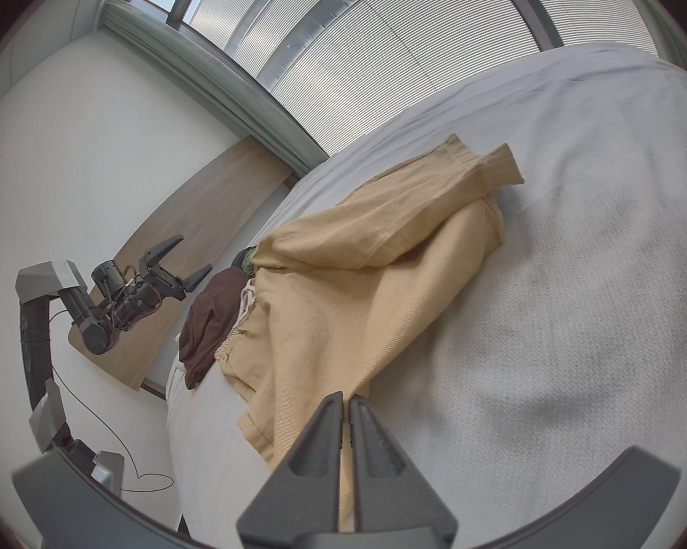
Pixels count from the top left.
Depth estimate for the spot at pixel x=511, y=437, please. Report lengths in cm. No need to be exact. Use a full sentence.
Seen from the camera, the spot at pixel x=511, y=437 lies at a depth of 6 cm.

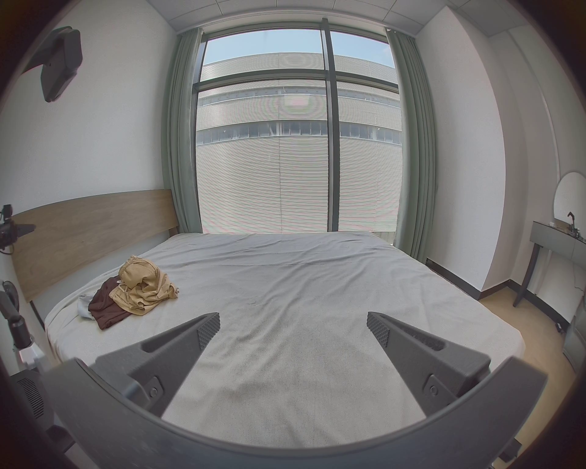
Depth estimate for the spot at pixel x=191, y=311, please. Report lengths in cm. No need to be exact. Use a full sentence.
Seen from the camera, the spot at pixel x=191, y=311 lies at a depth of 46 cm.

